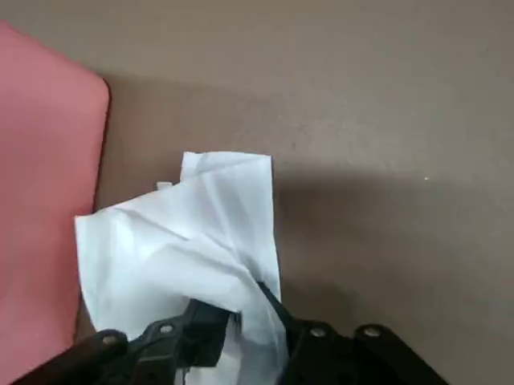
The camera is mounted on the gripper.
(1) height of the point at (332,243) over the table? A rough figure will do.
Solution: Its height is 0 in.
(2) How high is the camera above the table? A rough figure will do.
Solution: It's 6 in up.
